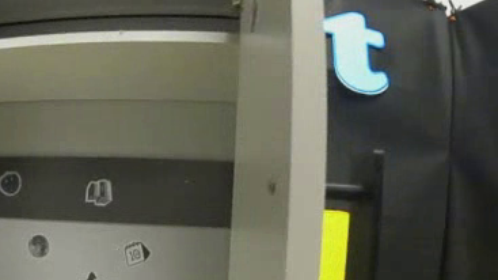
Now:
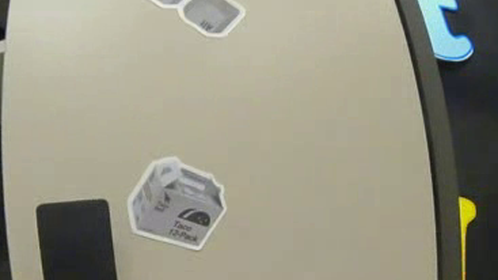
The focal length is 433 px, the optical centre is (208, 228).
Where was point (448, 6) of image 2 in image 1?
[375, 43]
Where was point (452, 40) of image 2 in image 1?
[369, 75]
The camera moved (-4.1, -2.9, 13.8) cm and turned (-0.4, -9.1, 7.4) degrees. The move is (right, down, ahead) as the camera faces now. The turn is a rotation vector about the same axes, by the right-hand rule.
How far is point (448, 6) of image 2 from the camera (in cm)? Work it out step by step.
Match in image 1: (375, 43)
Lens distortion: too large to triangulate
Depth ≈ 82.1 cm
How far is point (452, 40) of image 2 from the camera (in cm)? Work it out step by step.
Match in image 1: (369, 75)
Lens distortion: too large to triangulate
Depth ≈ 81.6 cm
